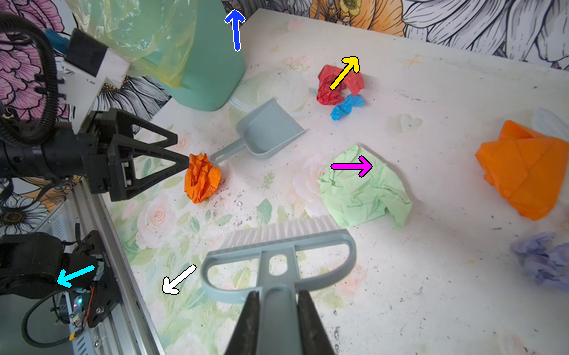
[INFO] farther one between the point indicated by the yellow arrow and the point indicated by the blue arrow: the point indicated by the blue arrow
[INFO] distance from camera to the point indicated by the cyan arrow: 12.9 inches
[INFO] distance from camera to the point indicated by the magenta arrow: 12.4 inches
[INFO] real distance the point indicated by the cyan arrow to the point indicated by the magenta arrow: 21.8 inches
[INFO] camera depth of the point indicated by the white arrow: 13.7 inches
